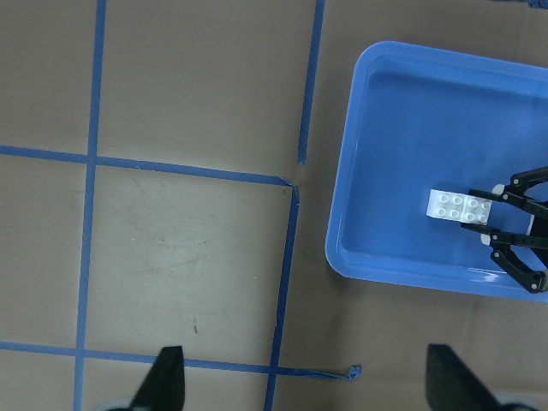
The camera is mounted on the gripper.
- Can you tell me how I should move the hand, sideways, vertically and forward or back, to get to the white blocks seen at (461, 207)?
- Right 0.203 m, up 0.022 m, forward 0.314 m.
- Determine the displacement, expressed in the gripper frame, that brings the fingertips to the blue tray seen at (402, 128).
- Right 0.135 m, up 0.114 m, forward 0.327 m.
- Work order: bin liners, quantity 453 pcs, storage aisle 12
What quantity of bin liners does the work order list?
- 453 pcs
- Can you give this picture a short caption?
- Robot gripper at a studded white brick
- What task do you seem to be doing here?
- Picking up or placing a brick
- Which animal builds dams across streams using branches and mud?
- The beaver
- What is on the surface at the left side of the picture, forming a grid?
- Blue tape lines
